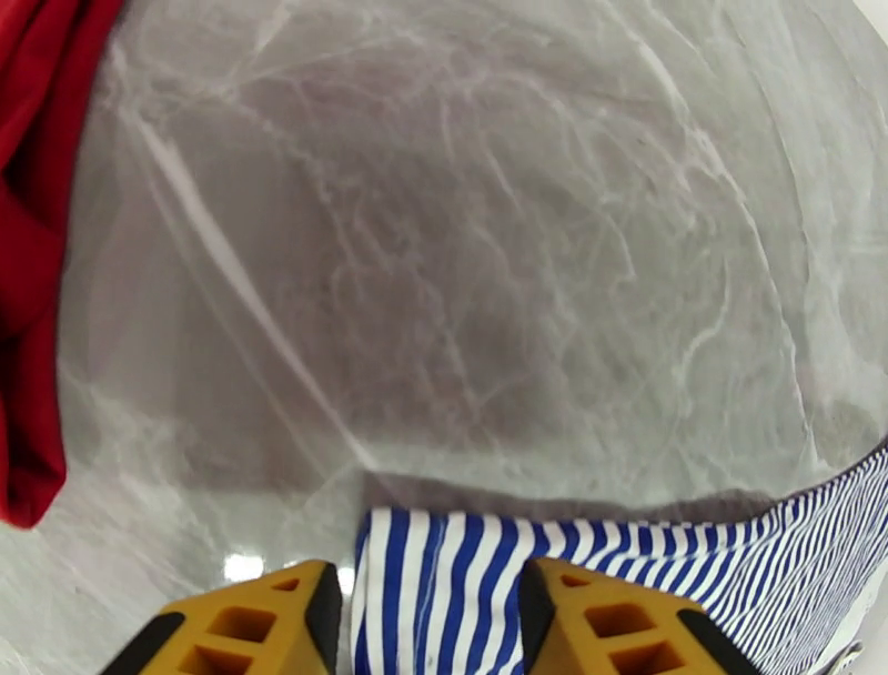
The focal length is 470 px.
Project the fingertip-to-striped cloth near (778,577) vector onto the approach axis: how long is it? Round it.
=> About 1 inch.
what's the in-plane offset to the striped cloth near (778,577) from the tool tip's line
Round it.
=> 7 inches to the right, 4 inches down.
